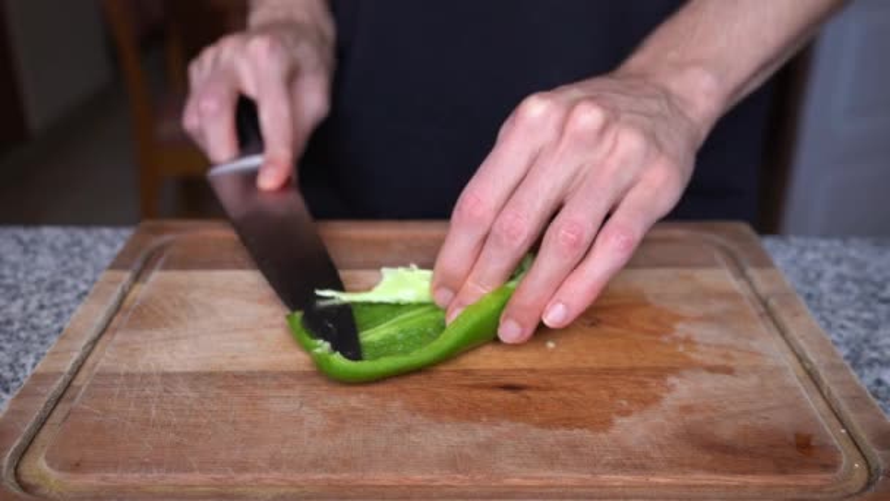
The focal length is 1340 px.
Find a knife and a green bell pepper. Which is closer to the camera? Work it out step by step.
Knife: at (283, 239), depth ≈ 86.8 cm
Green bell pepper: at (404, 328), depth ≈ 78.8 cm
Depths: 78.8 < 86.8
Closer to the camera: green bell pepper
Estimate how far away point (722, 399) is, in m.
0.725
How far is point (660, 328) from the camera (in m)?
0.791
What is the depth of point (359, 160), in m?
1.064
